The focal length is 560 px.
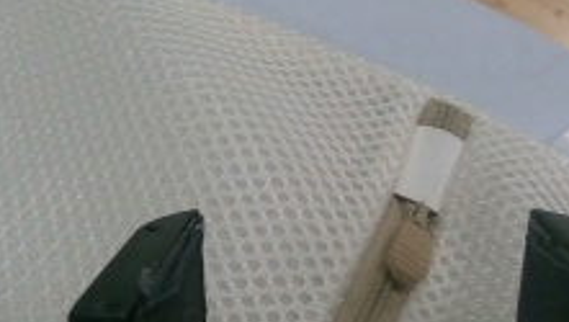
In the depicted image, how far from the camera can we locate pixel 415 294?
125 millimetres

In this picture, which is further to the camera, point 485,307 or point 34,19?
point 34,19

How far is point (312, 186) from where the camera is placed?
0.448 feet

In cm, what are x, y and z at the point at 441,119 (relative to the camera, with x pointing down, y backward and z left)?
(-1.1, -15.4, -4.4)

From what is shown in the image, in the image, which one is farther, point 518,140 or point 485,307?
point 518,140

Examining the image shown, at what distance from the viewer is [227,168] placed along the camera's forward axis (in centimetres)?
13.8

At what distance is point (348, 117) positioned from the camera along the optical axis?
0.152 meters

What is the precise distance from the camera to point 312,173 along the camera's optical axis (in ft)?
0.453

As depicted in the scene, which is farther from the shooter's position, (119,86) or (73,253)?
(119,86)

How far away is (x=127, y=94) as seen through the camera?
0.151 metres

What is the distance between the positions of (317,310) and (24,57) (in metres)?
0.106

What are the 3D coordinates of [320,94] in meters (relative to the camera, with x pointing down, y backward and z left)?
(-0.018, -0.156, -0.010)

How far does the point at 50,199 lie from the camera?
0.136 metres

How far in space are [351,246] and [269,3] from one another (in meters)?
0.091

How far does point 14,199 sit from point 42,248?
16 mm

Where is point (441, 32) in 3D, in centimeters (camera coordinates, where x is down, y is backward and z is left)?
(-4.1, -18.3, -5.1)

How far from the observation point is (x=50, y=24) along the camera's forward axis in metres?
0.165

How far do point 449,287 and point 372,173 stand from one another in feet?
0.111

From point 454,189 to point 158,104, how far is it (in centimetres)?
7.9

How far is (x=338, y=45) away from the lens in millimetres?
177

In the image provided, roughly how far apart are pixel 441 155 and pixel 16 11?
0.413 feet
